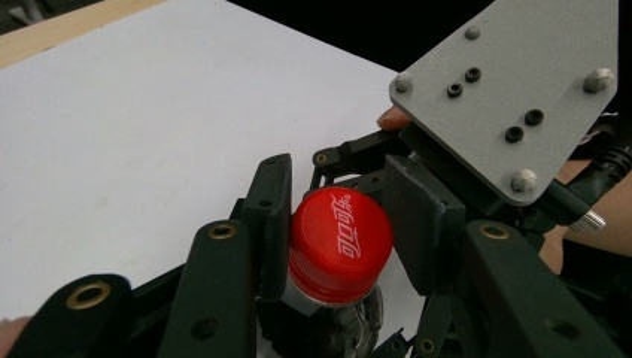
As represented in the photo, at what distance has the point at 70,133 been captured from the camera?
0.315 metres

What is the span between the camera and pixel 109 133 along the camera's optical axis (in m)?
0.323

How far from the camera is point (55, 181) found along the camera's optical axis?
281 millimetres

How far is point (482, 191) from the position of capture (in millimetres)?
116

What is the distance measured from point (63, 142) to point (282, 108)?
22.5 centimetres

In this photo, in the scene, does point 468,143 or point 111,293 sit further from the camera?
point 468,143

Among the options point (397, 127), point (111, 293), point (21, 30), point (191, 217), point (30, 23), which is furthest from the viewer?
point (30, 23)

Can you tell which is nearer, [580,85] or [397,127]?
[580,85]

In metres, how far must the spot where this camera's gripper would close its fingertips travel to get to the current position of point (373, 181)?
0.054

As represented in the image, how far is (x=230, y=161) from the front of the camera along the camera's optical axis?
330 millimetres

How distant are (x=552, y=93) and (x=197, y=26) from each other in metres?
0.490

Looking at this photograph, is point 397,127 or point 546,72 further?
point 397,127

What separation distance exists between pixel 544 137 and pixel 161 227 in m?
0.272

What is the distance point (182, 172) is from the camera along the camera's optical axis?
1.021ft

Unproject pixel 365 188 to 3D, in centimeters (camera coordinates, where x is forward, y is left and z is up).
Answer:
(15.8, -2.4, -0.5)

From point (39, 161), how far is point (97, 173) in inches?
2.04

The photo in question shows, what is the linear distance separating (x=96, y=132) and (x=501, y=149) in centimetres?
35.9

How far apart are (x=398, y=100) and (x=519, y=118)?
36mm

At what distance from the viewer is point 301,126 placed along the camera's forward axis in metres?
0.381

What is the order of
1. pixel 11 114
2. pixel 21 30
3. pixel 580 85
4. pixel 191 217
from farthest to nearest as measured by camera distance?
pixel 21 30 → pixel 11 114 → pixel 191 217 → pixel 580 85

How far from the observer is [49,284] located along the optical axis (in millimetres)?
231

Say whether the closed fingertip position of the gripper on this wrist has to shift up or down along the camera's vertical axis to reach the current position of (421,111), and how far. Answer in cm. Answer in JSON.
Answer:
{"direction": "up", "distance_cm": 2.4}

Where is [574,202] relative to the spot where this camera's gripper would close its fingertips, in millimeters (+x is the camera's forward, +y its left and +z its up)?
(1, -81, -6)

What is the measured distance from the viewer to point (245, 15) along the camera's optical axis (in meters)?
0.515

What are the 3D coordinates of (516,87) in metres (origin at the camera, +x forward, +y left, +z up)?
(0.099, -0.062, 0.028)

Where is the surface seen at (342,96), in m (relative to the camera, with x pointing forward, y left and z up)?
(0.432, -0.034, 0.111)

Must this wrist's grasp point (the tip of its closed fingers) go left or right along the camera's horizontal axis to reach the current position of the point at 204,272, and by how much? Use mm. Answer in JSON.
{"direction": "left", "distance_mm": 30}
